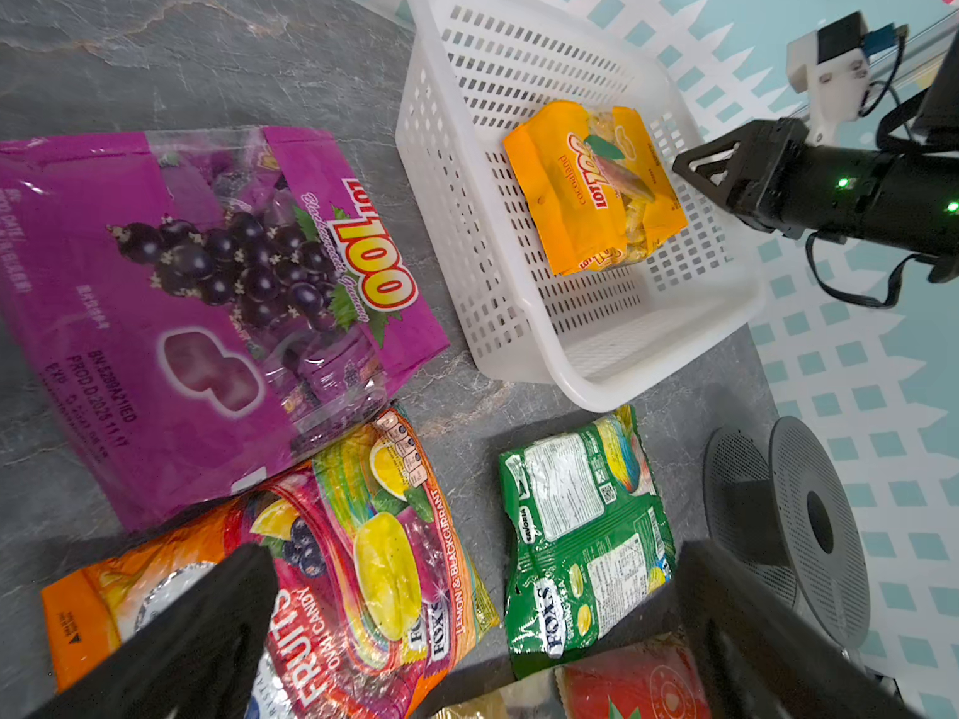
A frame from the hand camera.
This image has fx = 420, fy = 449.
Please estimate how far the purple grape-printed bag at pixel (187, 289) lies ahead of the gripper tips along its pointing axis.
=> 9.1 cm
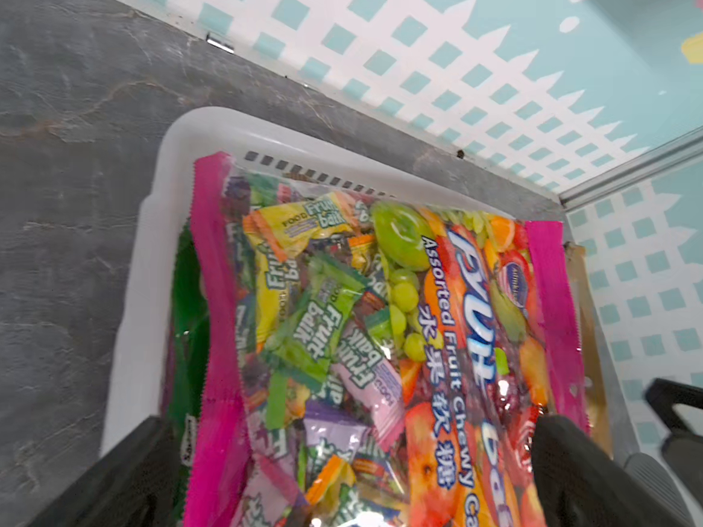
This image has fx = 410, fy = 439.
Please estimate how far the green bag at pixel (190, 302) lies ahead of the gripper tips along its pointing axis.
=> 9.0 cm
